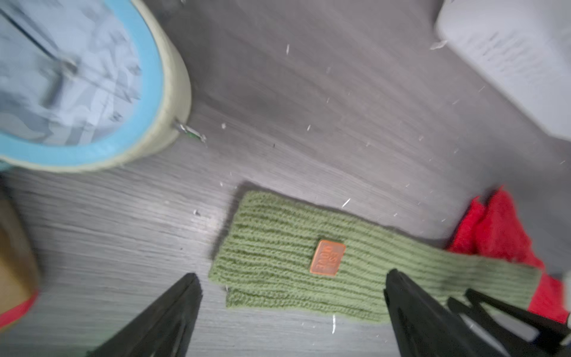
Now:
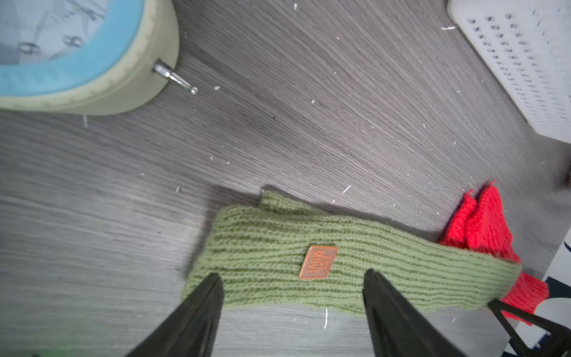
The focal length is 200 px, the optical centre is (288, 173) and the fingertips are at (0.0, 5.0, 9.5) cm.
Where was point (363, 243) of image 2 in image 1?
[368, 245]
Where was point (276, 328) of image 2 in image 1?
[286, 331]
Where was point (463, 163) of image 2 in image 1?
[467, 170]
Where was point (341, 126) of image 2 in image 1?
[337, 147]
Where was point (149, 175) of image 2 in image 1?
[171, 202]
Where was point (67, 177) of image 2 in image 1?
[110, 208]
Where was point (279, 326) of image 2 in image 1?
[289, 330]
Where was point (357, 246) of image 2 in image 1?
[363, 247]
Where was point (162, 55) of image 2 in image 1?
[177, 114]
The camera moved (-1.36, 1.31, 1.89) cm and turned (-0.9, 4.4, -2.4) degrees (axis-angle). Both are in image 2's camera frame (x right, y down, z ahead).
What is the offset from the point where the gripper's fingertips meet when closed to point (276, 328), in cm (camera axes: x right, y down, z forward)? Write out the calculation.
Same point in image 1: (286, 331)
Lens distortion: small
With the camera's turn undone = (286, 331) rotated by (0.9, -4.4, 2.4) degrees = (264, 326)
Parallax in x = 264 − 276 = -12 px
Pixels from centre = 264 − 288 = -24 px
Depth = (focal length × move right − pixels from centre × move ahead) ÷ parallax = (200 × (-1.36) − (-24) × 1.89) ÷ (-12) = (-272 − (-45.36)) ÷ (-12) = -226.64 ÷ (-12) = 18.9 cm
Right of the camera ≈ -1.1 cm
Down from the camera ≈ 13.8 cm
From the fingertips = (right, down, depth) − fingertips = (-1.1, 13.8, 18.9) − (0.0, 5.0, 9.5) = (-1.1, 8.8, 9.4) cm
If I closed now, would that point be between the fingertips? no
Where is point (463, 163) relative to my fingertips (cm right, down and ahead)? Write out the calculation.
Same point in image 1: (467, 170)
Lens distortion: small
With the camera's turn undone = (467, 170) rotated by (0.9, -4.4, 2.4) degrees = (441, 174)
Parallax in x = 441 − 463 = -22 px
Pixels from centre = 441 − 288 = 153 px
Depth = (focal length × move right − pixels from centre × move ahead) ÷ parallax = (200 × (-1.36) − 153 × 1.89) ÷ (-22) = (-272 − 289.17) ÷ (-22) = -561.17 ÷ (-22) = 25.5 cm
Right of the camera ≈ 22.3 cm
Down from the camera ≈ -1.1 cm
From the fingertips = (right, down, depth) − fingertips = (22.3, -1.1, 25.5) − (0.0, 5.0, 9.5) = (22.3, -6.1, 16.0) cm
If I closed now, would that point be between the fingertips? no
